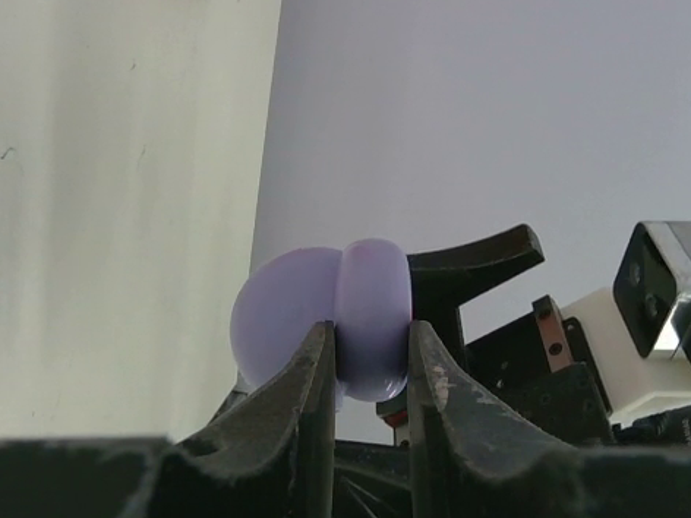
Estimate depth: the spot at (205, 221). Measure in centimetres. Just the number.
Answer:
55.2
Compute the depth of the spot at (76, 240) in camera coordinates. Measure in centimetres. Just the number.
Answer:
32.1
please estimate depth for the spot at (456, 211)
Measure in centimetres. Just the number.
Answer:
80.2
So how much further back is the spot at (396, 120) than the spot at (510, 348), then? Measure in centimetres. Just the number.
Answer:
52.6
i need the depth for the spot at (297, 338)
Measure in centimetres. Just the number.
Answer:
16.1
